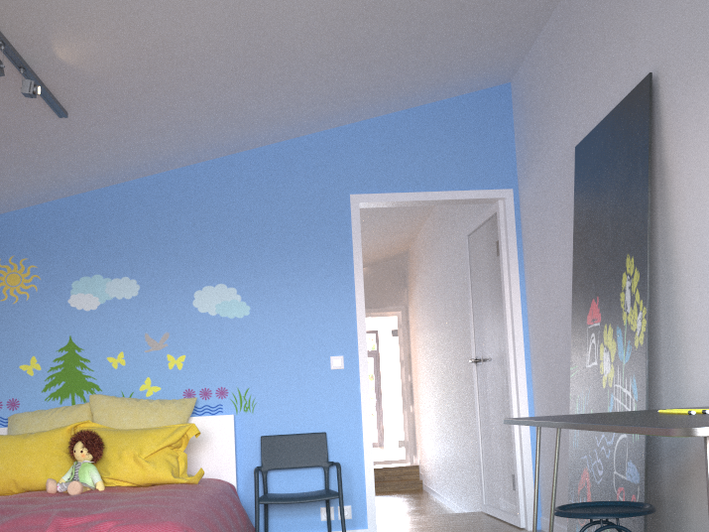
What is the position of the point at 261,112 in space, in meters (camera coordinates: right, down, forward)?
(-0.51, -0.84, 4.95)

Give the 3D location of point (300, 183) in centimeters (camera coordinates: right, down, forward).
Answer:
(-33, -51, 552)

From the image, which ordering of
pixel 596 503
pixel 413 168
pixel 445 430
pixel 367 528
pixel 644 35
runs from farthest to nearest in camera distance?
pixel 445 430 > pixel 413 168 > pixel 367 528 > pixel 644 35 > pixel 596 503

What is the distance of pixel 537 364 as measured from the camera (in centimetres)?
523

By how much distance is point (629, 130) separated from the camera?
11.6ft

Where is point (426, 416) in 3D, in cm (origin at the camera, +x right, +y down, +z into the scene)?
(87, 180, 1043)

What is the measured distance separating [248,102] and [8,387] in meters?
2.22

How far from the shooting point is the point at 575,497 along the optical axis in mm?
3897

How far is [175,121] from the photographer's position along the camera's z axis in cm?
472

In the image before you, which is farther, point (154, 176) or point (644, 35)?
point (154, 176)

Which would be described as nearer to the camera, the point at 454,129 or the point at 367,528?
the point at 367,528

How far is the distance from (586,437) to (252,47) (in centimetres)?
231

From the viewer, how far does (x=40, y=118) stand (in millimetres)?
4199

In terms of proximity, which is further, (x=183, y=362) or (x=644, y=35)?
(x=183, y=362)

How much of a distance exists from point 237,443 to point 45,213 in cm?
180

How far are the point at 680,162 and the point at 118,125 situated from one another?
2.77 metres

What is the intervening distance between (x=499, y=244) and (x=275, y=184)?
1.47 m

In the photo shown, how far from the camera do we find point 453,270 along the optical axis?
8.14 meters

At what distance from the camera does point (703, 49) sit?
2969 mm

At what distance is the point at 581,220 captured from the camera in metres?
4.10

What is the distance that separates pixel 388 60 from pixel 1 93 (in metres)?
1.92

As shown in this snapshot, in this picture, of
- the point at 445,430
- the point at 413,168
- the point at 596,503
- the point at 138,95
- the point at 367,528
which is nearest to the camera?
the point at 596,503

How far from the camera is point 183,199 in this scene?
547 cm
